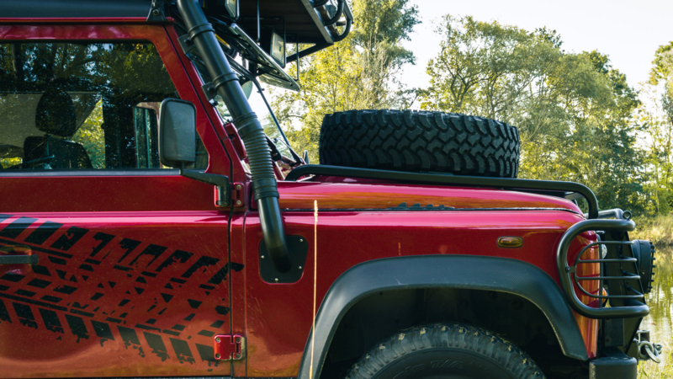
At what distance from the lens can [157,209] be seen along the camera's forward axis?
1.80 m

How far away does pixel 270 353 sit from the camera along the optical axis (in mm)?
1724

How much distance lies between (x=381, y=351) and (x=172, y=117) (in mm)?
1128

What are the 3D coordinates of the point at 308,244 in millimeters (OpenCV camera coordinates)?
(-104, 204, 1738)

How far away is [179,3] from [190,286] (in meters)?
1.06

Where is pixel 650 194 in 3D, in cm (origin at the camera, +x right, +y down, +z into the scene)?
(1725, 30, 2578)

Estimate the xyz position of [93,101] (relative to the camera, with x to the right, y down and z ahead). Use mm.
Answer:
(-973, -352, 1883)

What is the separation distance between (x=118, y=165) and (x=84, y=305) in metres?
0.54

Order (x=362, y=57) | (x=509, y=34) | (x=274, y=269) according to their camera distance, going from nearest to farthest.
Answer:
1. (x=274, y=269)
2. (x=362, y=57)
3. (x=509, y=34)

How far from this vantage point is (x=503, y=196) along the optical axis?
6.15 ft

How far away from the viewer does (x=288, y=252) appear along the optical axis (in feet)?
5.46

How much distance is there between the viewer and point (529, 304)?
1.87m

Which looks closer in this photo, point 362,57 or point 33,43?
point 33,43

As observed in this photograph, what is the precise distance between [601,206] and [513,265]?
1117 inches

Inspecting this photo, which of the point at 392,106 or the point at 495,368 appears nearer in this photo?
the point at 495,368

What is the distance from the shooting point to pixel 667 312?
7402mm

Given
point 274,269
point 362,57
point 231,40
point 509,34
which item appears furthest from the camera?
point 509,34

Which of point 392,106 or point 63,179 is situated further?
point 392,106

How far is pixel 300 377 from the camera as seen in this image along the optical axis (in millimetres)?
1697

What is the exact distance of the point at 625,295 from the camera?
1.84m

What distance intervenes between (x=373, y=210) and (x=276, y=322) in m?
0.55

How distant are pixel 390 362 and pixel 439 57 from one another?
92.6ft

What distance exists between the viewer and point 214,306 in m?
1.72
